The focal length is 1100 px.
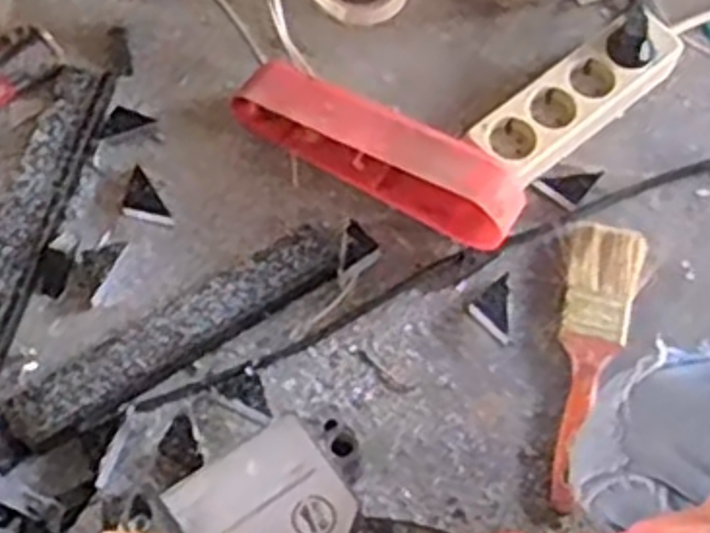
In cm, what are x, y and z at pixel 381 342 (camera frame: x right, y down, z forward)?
(1.9, 5.6, 81.3)

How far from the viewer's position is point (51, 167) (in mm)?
843

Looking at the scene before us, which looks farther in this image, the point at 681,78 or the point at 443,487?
the point at 681,78

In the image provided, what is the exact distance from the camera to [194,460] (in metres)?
0.759

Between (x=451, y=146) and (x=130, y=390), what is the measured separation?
11.41 inches

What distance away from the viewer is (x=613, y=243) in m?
0.831

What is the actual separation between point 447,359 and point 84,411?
10.30 inches

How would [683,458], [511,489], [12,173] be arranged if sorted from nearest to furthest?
1. [683,458]
2. [511,489]
3. [12,173]

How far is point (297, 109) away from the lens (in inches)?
32.75

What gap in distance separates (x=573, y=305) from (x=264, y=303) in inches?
8.98

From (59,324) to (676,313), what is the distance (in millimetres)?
459

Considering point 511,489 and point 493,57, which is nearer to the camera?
point 511,489

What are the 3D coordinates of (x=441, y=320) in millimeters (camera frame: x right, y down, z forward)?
(64, 40, 818)

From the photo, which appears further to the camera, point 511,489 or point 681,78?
point 681,78

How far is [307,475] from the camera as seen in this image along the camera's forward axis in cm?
69.5

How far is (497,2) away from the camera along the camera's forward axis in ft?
3.085

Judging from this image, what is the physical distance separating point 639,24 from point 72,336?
0.495 m

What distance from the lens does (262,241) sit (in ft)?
2.761

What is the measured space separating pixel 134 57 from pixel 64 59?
2.22 inches

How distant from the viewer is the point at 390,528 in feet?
2.296

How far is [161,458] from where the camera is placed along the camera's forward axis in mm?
761

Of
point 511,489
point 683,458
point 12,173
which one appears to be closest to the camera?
point 683,458

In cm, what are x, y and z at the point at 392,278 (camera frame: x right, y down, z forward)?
(2.8, 0.9, 83.2)
